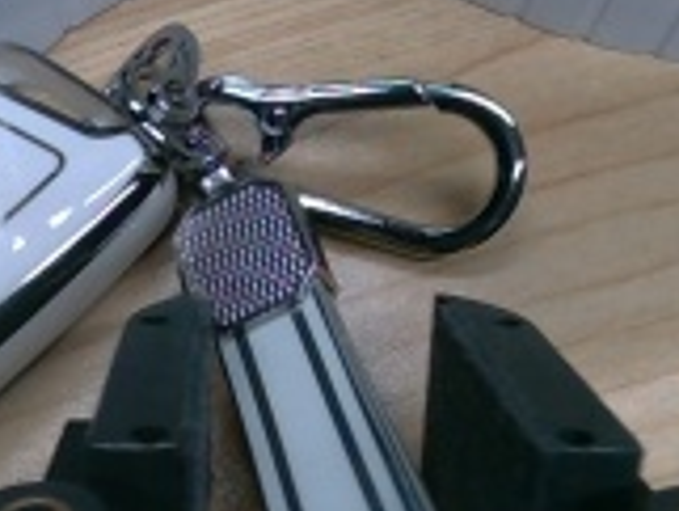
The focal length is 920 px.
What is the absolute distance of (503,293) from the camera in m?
0.165

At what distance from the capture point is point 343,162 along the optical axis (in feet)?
0.579

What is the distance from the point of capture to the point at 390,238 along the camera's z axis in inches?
6.46

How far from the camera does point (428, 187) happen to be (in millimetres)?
175

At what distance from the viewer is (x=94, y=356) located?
14.7 cm

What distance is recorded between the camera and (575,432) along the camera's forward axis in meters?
0.080

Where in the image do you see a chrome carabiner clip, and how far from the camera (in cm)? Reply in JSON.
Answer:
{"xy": [394, 166], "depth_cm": 17.7}

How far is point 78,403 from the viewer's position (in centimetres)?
14.5
